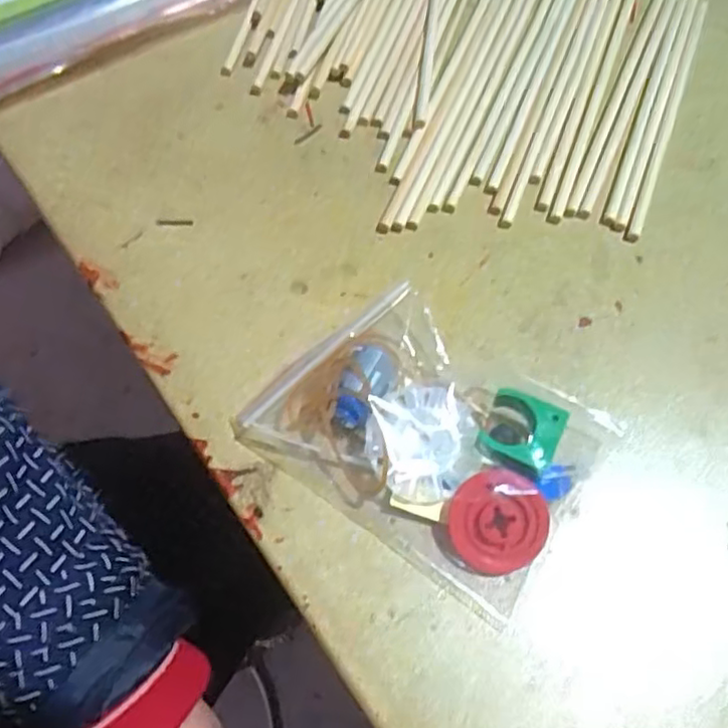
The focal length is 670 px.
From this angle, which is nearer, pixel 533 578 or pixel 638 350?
pixel 533 578

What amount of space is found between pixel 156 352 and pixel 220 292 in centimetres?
3.6

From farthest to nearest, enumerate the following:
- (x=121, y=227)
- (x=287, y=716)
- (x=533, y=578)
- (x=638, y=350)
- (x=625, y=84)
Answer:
(x=287, y=716), (x=625, y=84), (x=121, y=227), (x=638, y=350), (x=533, y=578)

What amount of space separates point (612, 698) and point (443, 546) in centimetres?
6.9

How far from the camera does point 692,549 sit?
0.749 feet

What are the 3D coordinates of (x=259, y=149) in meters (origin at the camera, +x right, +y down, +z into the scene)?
(-0.048, -0.098, 0.306)

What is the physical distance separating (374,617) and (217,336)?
120 millimetres

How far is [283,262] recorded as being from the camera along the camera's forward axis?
27.8 cm

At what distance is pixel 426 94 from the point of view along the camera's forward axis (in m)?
0.309

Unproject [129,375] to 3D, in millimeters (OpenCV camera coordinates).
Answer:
(-421, 21, 1198)

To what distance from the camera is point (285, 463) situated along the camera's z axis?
9.53 inches

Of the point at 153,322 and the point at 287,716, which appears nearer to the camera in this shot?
the point at 153,322

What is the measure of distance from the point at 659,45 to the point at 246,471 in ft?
0.923

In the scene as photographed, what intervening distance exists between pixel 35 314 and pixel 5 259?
0.340 feet

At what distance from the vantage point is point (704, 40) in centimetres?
33.3

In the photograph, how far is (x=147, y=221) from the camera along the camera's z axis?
28.5cm

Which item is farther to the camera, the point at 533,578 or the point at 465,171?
the point at 465,171

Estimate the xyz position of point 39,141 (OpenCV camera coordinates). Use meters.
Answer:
(-0.149, -0.102, 0.307)

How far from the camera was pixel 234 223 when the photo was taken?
0.288 meters

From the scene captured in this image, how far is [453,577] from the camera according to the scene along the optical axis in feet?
0.738

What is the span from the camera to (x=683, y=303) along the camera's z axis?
0.267m

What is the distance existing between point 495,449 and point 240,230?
14.3 cm

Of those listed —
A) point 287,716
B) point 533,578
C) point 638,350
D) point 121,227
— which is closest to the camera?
point 533,578
